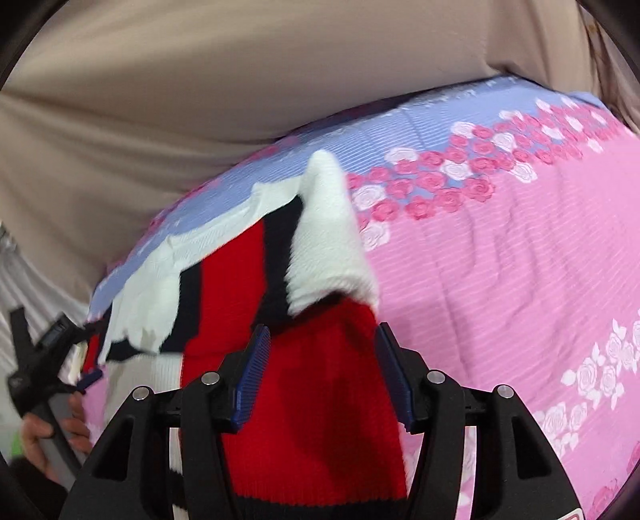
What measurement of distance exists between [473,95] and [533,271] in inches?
16.45

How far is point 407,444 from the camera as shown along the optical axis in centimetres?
14.8

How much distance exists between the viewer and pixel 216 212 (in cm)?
47.5

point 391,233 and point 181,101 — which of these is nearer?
point 391,233

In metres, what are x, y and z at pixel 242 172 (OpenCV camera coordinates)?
(-0.190, -0.232, 0.544)

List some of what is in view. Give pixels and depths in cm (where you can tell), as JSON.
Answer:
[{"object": "red knit sleeve", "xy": [316, 400]}, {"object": "bedspread", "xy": [500, 256], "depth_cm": 19.9}]

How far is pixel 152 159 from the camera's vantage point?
0.451m

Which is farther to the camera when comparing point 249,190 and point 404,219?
point 249,190

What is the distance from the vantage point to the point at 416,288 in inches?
8.82

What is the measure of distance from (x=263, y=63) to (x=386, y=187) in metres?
0.310

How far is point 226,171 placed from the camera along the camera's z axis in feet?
1.841

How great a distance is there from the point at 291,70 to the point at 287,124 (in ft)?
0.432

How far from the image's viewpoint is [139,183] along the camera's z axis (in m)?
0.506

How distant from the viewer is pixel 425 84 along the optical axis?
361 millimetres

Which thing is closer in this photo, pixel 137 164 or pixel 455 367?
pixel 455 367

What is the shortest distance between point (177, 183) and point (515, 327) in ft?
2.392

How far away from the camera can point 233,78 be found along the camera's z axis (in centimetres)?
32.5

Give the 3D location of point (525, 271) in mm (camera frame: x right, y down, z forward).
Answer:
(198, 3, 179)
